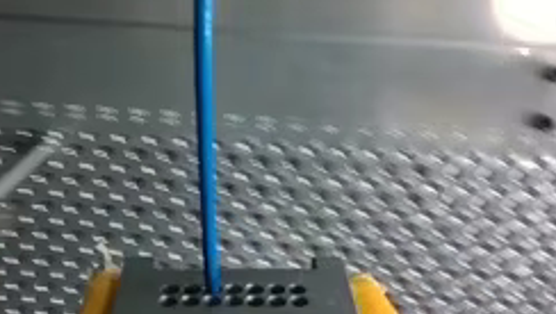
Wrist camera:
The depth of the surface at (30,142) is 42.7 centimetres.
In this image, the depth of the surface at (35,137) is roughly 42.6 centimetres.
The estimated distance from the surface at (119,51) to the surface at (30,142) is 8.3 centimetres.
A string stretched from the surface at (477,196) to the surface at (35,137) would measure 28.3 centimetres.
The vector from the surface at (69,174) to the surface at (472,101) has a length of 25.5 centimetres.
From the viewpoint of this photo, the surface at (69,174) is 43.3 centimetres away.
